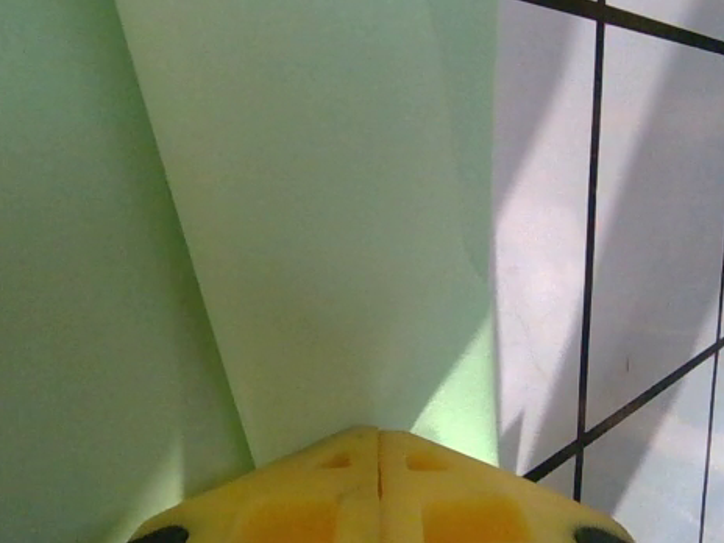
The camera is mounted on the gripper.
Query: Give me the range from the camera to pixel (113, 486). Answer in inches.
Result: 2.8 inches
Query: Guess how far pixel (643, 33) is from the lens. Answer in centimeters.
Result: 14.6 centimeters
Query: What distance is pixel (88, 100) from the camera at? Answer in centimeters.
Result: 6.2 centimeters
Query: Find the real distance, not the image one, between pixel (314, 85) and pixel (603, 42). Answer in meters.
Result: 0.084 meters
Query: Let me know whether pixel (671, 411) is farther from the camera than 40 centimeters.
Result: no
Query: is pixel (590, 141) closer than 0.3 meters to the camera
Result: yes
